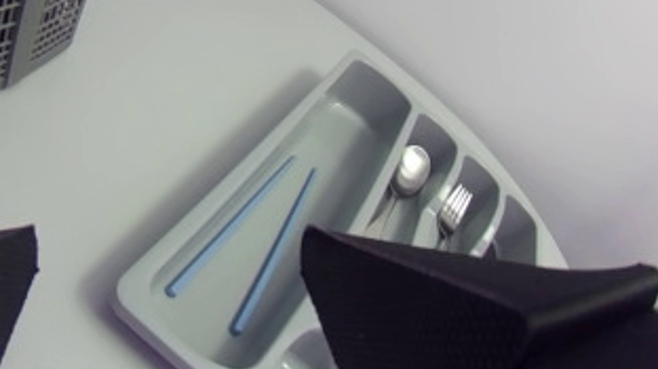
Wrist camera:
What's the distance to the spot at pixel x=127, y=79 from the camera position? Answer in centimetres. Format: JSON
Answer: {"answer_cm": 34.7}
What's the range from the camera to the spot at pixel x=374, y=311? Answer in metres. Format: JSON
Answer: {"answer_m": 0.084}
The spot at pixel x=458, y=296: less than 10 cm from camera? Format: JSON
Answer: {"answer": true}
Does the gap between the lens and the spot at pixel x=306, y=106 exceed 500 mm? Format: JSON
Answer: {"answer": false}
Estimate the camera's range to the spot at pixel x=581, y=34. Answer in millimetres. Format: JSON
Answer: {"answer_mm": 598}
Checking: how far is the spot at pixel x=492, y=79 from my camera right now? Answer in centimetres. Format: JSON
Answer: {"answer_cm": 67.3}
